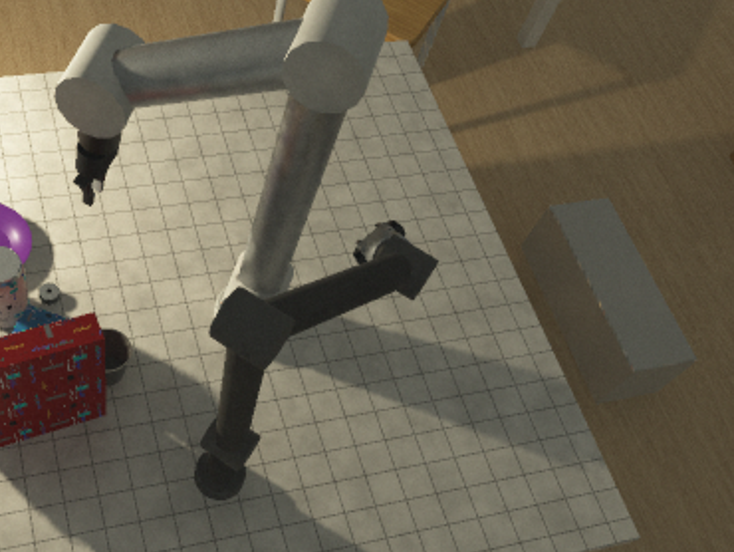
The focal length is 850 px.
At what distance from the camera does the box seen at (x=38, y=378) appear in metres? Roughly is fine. about 1.2 m
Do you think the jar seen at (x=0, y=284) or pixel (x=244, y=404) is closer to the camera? pixel (x=244, y=404)
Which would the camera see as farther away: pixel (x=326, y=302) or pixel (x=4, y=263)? pixel (x=4, y=263)
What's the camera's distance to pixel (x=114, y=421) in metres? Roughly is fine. about 1.4 m
